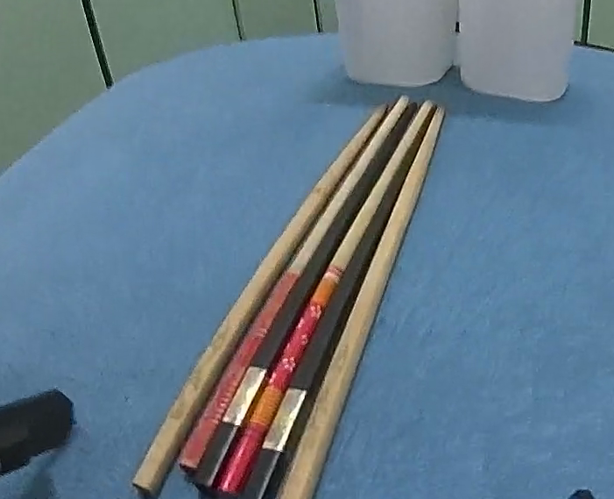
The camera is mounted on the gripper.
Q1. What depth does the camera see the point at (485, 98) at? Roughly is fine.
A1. 30 centimetres.

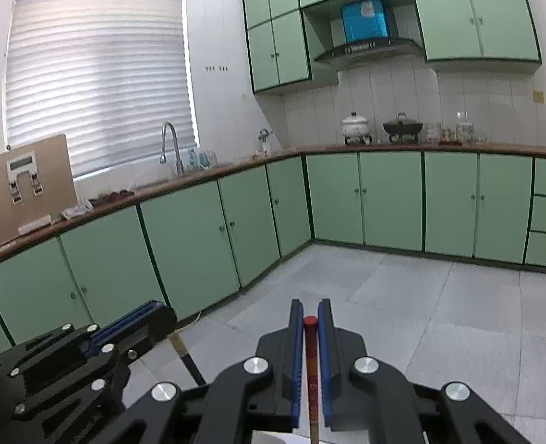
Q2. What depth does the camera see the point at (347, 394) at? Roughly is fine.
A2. 7 centimetres.

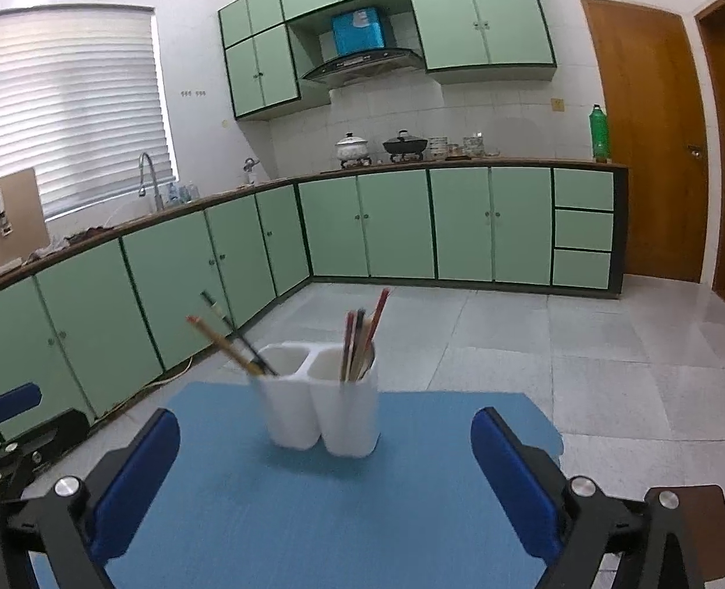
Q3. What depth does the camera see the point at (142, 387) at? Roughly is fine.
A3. 137 centimetres.

